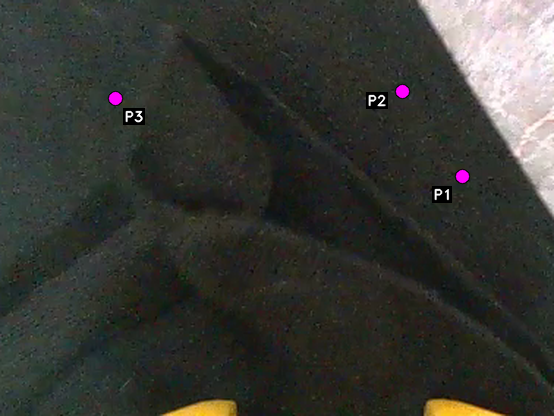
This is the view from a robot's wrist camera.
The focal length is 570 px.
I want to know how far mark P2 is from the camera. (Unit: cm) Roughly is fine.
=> 9 cm
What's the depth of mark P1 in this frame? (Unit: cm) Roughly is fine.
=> 9 cm
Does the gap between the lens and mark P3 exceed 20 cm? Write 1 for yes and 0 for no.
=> 0
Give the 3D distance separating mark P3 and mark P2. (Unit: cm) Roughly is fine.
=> 5 cm
